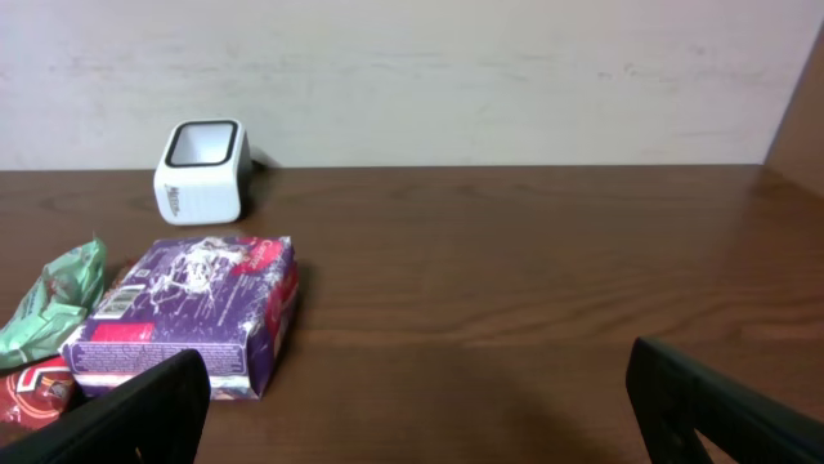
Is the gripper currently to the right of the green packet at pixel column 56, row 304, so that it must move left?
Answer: yes
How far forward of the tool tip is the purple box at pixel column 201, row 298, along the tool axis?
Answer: Approx. 16.0 cm.
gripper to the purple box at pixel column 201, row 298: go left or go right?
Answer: I'd say left.
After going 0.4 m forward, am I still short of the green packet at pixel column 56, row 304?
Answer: no
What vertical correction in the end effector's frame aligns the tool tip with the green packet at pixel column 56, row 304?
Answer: It's 9.9 cm down.
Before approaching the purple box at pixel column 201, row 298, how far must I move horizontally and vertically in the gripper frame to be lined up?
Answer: It's 13.8 cm left and 8.5 cm down.
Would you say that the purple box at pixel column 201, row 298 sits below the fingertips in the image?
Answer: No.
